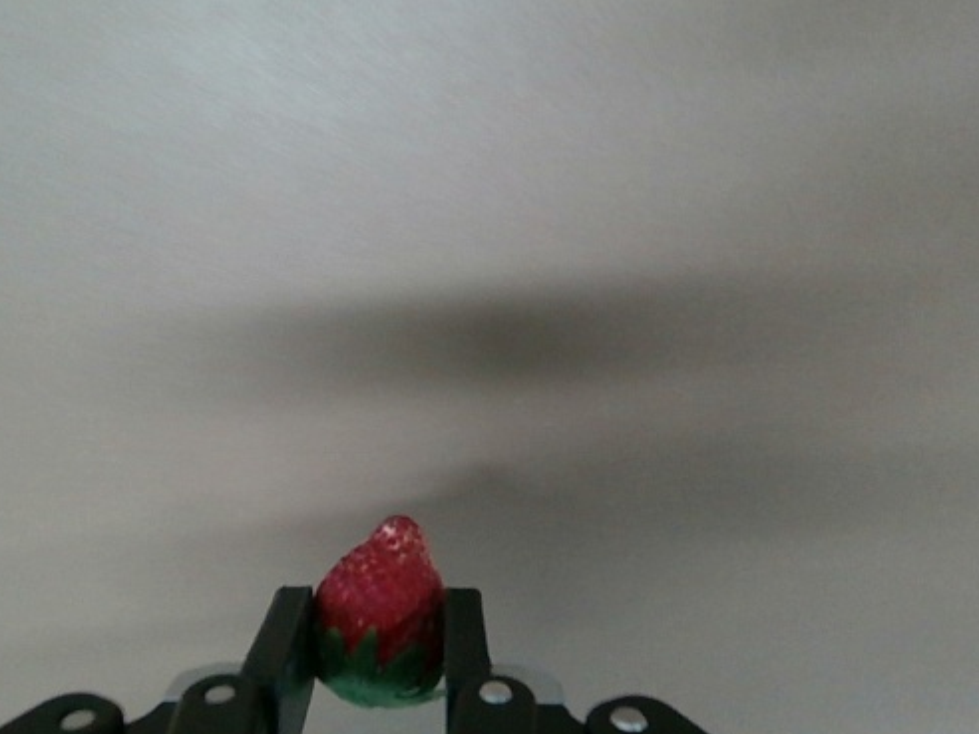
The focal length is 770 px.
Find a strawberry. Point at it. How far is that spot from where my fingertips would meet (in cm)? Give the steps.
Where the fingertips would meet: at (375, 634), depth ~ 16.4 cm
Strawberry: at (381, 601), depth ~ 14.9 cm
Ahead = object depth - fingertip depth = 14.9 - 16.4 = -1.5 cm
Right of the fingertips ~ 0.2 cm
Down from the fingertips ~ -1.2 cm
Straight-line distance = sqrt(ahead**2 + right**2 + down**2) = sqrt((-1.5)**2 + 0.2**2 + (-1.2)**2) = 1.9 cm
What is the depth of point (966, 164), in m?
0.223
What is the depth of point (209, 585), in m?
0.243
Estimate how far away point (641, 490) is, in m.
0.242
